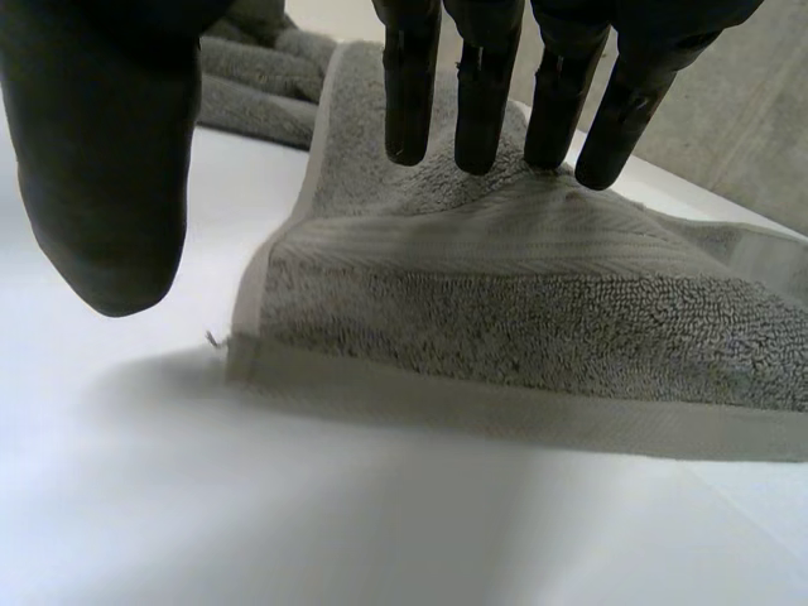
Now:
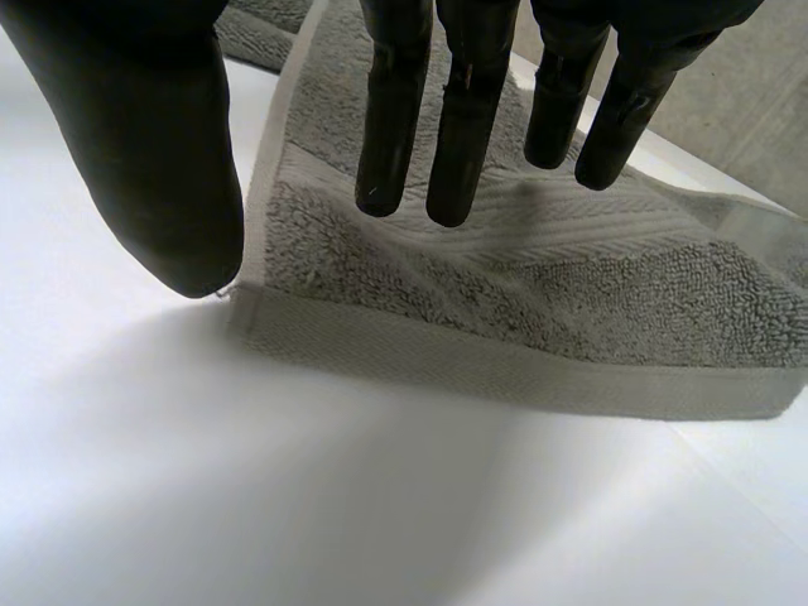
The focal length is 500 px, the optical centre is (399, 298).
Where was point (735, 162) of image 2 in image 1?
[720, 180]
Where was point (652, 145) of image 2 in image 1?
[639, 172]
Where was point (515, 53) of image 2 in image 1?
hidden
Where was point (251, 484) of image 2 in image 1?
out of view
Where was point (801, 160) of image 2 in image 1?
[785, 174]
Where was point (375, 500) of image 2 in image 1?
out of view
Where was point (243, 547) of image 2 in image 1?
out of view
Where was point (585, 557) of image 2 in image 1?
out of view
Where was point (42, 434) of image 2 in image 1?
out of view
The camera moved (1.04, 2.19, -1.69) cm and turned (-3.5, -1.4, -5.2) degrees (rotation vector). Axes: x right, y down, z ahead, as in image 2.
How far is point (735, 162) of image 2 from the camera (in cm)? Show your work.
In image 1: (720, 180)
Lens distortion: small
With the camera's turn undone = (720, 180) rotated by (3.5, 1.4, 5.2) degrees = (754, 176)
Parallax in x = 754 - 735 = 19 px
Pixels from centre = 754 - 399 = 355 px
Depth = (focal length * move right - pixels from centre * move ahead) / parallax = (500 * 1.04 - 355 * (-1.69)) / 19 = (520 - (-599.95)) / 19 = 1119.95 / 19 = 58.9 cm
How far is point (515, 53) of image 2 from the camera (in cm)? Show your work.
In image 1: hidden, so can't triangulate
Estimated depth ~ 81.4 cm
